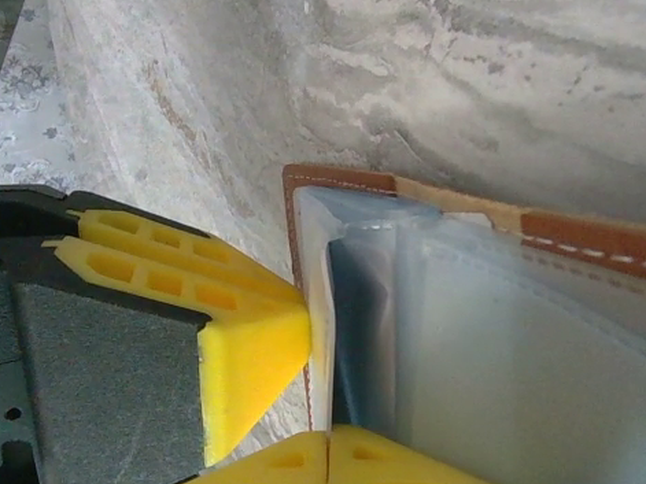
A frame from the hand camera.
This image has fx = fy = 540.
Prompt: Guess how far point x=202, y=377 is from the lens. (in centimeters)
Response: 10.9 cm

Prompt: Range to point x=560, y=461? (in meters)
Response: 0.065 m

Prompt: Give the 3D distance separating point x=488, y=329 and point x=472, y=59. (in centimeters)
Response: 4.6 cm

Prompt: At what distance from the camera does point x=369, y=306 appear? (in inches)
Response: 3.7 in

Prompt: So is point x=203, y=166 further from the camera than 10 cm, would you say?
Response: yes

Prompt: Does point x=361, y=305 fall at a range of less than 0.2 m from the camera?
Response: yes

